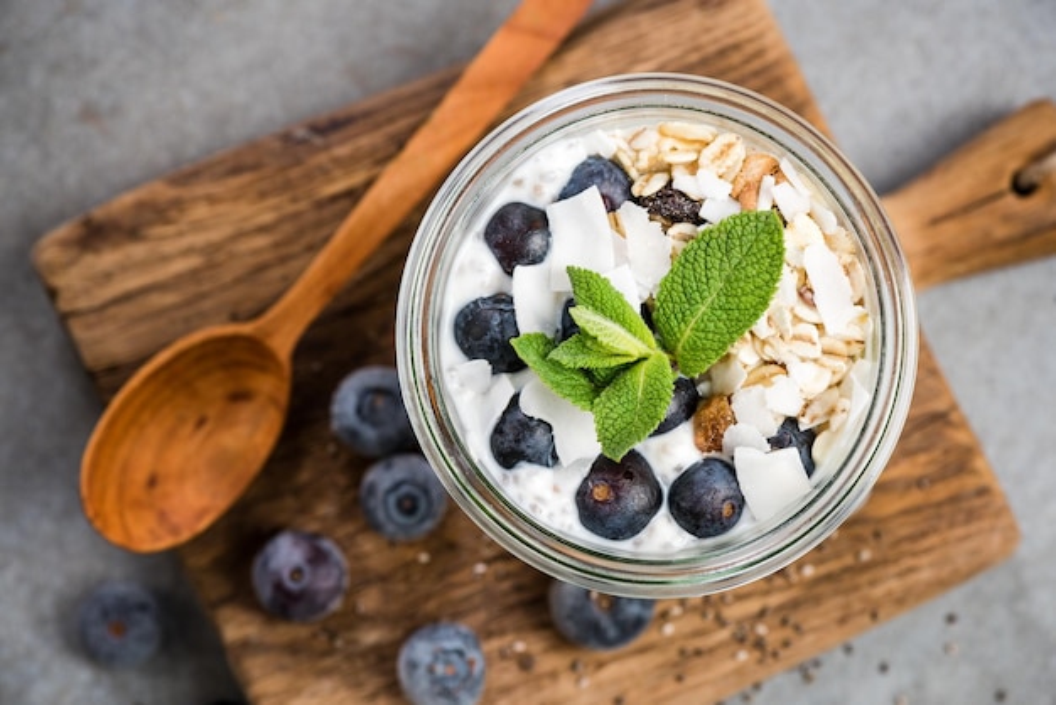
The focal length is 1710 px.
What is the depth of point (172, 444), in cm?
38.1
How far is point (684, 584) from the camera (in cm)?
31.7
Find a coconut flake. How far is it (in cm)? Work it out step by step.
Location: (579, 236)
Endpoints: (569, 290), (589, 188)
Size in pixels = sqrt((589 - 569)^2 + (290 - 188)^2) = 104 px
Actual size ≈ 1.9 cm
Distance from the camera = focal length * actual size / size in pixels = 1710 * 1.9 / 104 = 31.2 cm
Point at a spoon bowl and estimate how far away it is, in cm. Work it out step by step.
Location: (184, 437)
Endpoints: (103, 533), (265, 341)
Size in pixels = sqrt((265 - 103)^2 + (533 - 341)^2) = 251 px
Actual size ≈ 5.6 cm
Distance from the camera = focal length * actual size / size in pixels = 1710 * 5.6 / 251 = 38.2 cm
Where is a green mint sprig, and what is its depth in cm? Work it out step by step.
Location: (680, 322)
Endpoints: (569, 400), (781, 235)
Size in pixels = sqrt((781 - 569)^2 + (400 - 235)^2) = 269 px
Actual size ≈ 4.7 cm
Distance from the camera = focal length * actual size / size in pixels = 1710 * 4.7 / 269 = 29.9 cm
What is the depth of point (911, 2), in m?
0.443
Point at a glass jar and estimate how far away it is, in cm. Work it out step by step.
Location: (468, 216)
Endpoints: (513, 120), (797, 555)
Size in pixels = sqrt((797 - 513)^2 + (555 - 120)^2) = 520 px
Actual size ≈ 9.8 cm
Distance from the camera = focal length * actual size / size in pixels = 1710 * 9.8 / 520 = 32.2 cm
